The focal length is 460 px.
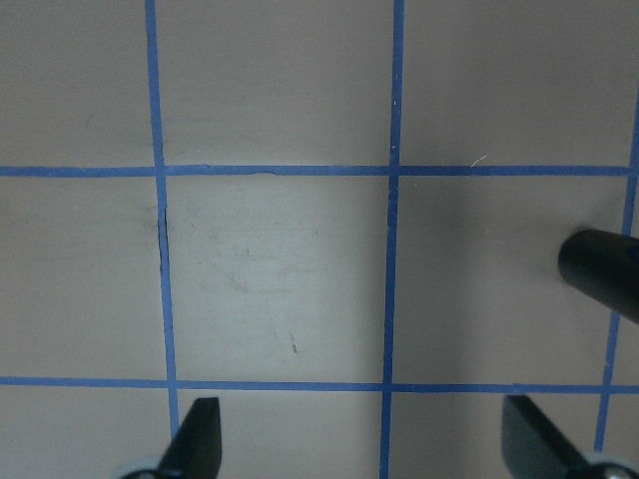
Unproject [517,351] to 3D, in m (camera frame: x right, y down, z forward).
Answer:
(0.210, 0.123, 0.500)

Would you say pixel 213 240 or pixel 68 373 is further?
pixel 68 373

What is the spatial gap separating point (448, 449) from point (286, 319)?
23.8 cm

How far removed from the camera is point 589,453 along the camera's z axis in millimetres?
519

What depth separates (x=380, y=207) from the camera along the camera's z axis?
477 mm

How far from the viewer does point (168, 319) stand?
50.4cm

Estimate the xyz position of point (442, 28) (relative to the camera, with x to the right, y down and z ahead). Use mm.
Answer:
(115, -203, 445)

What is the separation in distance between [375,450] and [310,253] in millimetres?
241

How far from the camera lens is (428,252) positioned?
48.4 centimetres

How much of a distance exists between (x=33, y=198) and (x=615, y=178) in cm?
60.1

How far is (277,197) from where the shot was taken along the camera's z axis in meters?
0.478

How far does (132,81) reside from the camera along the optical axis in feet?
1.510

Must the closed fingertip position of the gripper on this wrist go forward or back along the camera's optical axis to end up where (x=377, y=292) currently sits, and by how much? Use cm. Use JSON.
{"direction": "forward", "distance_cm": 33.3}

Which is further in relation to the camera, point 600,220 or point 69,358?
point 69,358

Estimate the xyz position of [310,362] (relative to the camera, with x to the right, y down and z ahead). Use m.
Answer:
(-0.015, 0.137, 0.509)

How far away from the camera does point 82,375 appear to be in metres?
0.519

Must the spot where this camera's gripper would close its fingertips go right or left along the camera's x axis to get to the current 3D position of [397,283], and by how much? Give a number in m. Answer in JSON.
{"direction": "right", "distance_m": 0.067}

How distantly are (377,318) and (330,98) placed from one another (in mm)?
235

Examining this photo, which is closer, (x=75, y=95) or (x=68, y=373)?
(x=75, y=95)

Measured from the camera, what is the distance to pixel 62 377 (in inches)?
20.48

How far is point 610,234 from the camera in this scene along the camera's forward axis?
0.449m

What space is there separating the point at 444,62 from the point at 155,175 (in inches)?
12.27

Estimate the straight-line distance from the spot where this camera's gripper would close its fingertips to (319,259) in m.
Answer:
0.330

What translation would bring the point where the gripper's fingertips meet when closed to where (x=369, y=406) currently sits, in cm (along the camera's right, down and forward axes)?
(4.0, 13.0, 35.6)

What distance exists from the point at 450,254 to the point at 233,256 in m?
0.229
